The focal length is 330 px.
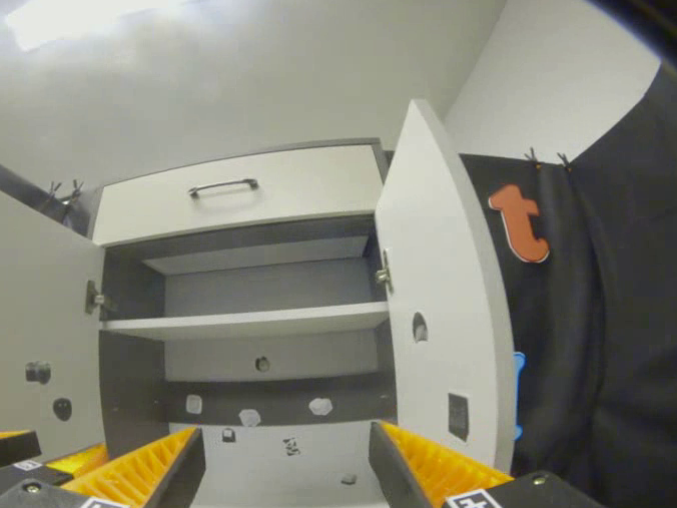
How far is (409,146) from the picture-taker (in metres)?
0.29

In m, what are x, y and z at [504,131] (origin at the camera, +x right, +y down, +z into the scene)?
(0.862, -0.721, 1.386)

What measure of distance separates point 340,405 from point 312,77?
1.78 meters

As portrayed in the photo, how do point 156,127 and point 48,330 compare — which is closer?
point 48,330

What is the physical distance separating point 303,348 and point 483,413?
1.754 feet

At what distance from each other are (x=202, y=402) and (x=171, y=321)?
1.002ft

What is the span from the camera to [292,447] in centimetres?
56.5

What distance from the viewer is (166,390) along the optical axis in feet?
1.94

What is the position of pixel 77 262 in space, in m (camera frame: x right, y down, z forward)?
(-0.387, -0.001, 0.368)

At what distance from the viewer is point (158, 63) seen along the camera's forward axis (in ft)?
3.89

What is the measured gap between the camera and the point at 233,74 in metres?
1.42

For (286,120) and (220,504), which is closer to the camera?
(220,504)

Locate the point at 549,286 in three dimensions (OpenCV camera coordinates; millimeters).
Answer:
(596, 74, 762)

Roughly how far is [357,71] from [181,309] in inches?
66.47

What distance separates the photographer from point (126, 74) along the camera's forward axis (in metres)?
1.15

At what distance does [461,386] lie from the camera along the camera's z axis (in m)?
0.21

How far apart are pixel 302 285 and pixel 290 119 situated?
1.54 m

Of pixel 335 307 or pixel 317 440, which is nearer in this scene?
pixel 335 307

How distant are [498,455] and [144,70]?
1.91 m

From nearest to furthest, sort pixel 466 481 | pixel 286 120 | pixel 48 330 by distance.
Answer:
pixel 466 481 → pixel 48 330 → pixel 286 120

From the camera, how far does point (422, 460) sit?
0.10 m

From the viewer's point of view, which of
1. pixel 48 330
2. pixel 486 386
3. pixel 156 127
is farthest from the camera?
pixel 156 127

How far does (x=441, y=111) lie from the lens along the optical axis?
194.8 centimetres
